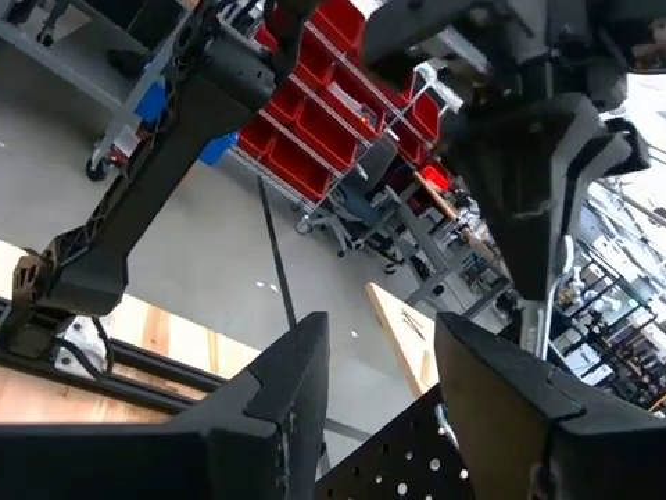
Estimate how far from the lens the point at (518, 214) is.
About 0.193 metres from the camera.
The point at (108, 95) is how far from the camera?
Maybe 2.095 metres.
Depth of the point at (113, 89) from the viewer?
Roughly 2.166 metres from the viewpoint.
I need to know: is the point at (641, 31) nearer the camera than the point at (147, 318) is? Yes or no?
Yes
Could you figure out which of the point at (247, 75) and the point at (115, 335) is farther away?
The point at (115, 335) is more distant.
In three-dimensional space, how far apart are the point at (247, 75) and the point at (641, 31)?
About 0.278 metres apart.
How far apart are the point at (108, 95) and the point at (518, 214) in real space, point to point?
Best guess: 2.320 metres.
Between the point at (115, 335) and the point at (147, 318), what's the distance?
0.072 metres or so.
